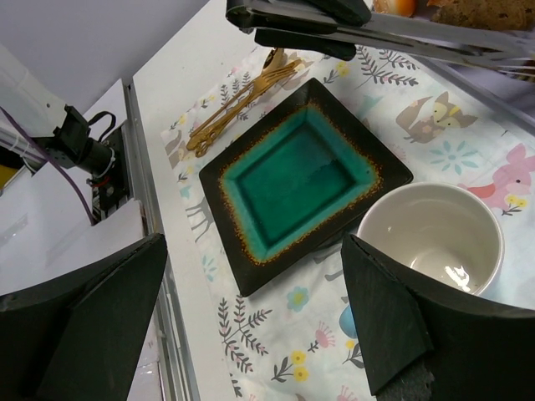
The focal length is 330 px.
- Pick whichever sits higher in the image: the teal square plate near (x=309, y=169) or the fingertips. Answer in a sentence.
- In the image, the teal square plate near (x=309, y=169) appears higher than the fingertips.
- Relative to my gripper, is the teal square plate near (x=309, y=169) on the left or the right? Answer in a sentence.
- Horizontally, the teal square plate is offset from the gripper to the right.
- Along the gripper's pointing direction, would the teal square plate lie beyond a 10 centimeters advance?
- yes
